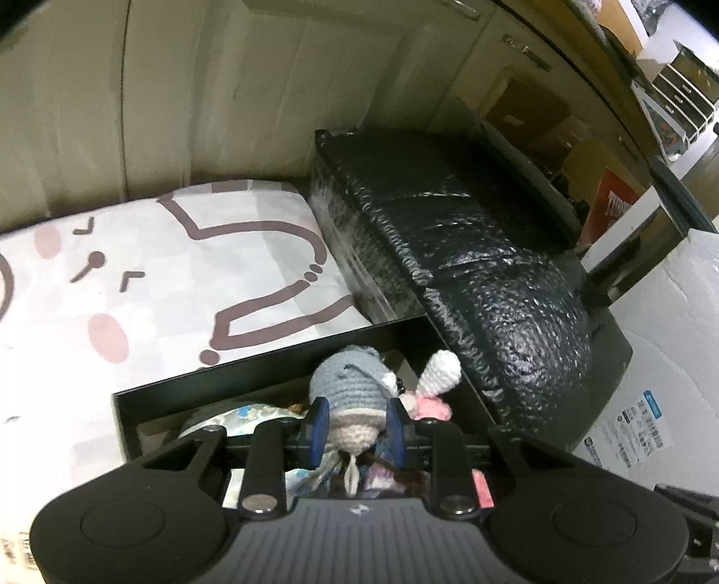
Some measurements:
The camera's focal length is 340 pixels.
For this image, determine the depth of point [335, 358]. Give it in centimetres. A rough figure will do. 19 cm
Going by depth from the camera, is point [233, 213] the nearer one relative to point [283, 181]? Yes
Does point [537, 204] appear deeper in the image than point [139, 329]? Yes
Say how far point [233, 213] is from point [627, 234]. Give it in centimetres. A rough figure will do. 46 cm
Camera-to-point [627, 234] range? Give it in centimetres. A rough figure will do. 31 cm
Work out how far point [537, 204] is from point [79, 360]. Give it in centimetres. A rough figure will do. 46 cm
At what distance from the camera does point [79, 360] appear? Give it in centimetres. A rough figure will do. 18 cm
How long would a straight line from point [139, 329] to point [335, 358] be? Give it in centimetres. A rough figure will do. 15 cm
